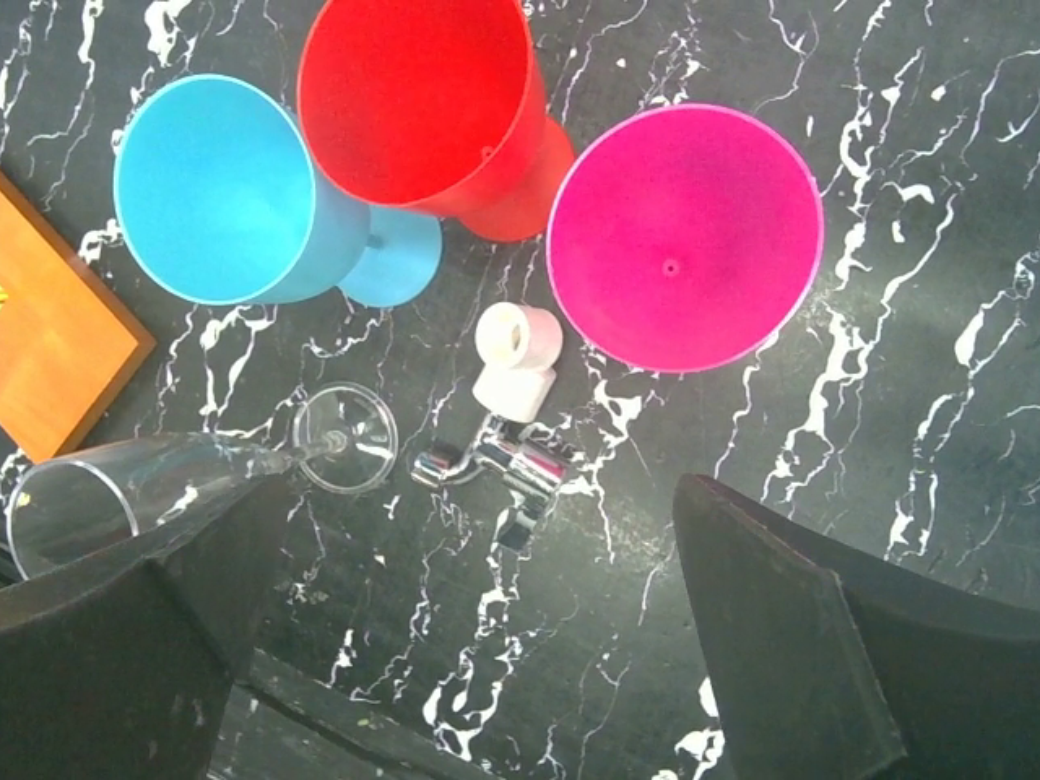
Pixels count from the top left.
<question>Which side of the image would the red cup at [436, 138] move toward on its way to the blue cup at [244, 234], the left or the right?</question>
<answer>left</answer>
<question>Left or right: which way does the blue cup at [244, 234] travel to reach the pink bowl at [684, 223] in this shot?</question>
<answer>right</answer>
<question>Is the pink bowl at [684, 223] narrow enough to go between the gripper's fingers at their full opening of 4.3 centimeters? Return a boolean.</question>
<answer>false</answer>
